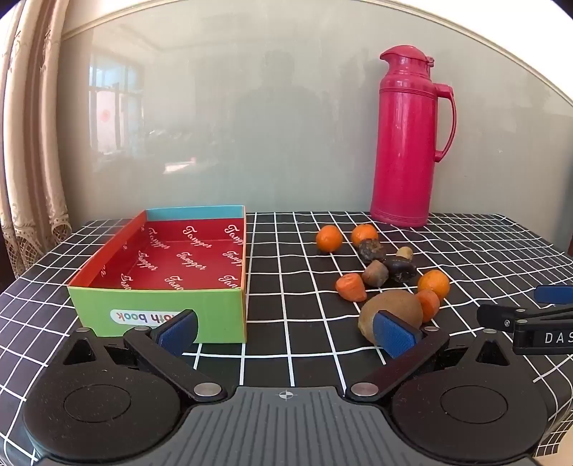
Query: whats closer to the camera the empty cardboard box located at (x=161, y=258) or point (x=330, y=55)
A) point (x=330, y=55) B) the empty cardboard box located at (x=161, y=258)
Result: B
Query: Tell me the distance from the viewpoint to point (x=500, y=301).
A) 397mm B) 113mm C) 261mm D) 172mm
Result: C
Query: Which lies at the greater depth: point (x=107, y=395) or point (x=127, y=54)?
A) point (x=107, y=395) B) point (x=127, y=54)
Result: B
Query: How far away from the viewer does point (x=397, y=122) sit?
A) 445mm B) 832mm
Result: A
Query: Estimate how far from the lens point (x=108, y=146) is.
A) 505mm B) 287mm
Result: A
